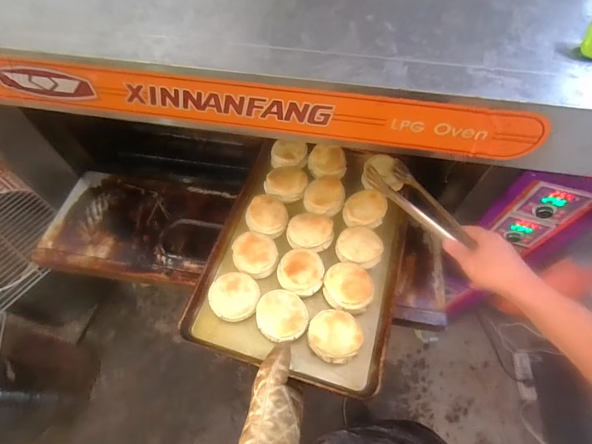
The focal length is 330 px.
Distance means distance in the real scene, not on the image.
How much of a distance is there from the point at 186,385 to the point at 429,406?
3.468 feet

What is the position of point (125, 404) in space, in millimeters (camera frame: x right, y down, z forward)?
(-736, 789, 1394)

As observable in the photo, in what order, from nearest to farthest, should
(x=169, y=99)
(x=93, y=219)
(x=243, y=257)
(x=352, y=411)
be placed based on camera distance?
1. (x=169, y=99)
2. (x=243, y=257)
3. (x=93, y=219)
4. (x=352, y=411)

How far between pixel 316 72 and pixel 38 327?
205.9 centimetres

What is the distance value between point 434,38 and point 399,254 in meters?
0.426

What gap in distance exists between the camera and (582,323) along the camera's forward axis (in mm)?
399

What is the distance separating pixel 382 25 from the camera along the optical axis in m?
0.558

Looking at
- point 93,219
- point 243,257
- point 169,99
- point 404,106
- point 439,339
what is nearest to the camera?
point 404,106

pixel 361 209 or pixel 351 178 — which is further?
pixel 351 178

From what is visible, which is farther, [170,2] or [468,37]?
[170,2]

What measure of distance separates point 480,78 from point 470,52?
0.182 ft

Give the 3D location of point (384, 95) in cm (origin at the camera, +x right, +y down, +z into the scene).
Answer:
(12.8, -18.2, 49.6)

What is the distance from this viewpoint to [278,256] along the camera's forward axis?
0.752 m

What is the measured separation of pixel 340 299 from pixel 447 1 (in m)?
0.568

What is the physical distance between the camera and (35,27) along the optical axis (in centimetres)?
56.0

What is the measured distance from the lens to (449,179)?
818mm

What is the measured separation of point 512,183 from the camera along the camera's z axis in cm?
65.4

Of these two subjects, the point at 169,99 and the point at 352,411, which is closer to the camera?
the point at 169,99

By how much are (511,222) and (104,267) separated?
937mm

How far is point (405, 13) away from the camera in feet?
1.895

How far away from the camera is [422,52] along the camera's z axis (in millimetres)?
521

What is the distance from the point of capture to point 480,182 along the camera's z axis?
0.699m

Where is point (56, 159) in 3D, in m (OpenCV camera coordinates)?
(-0.609, -0.157, 0.840)
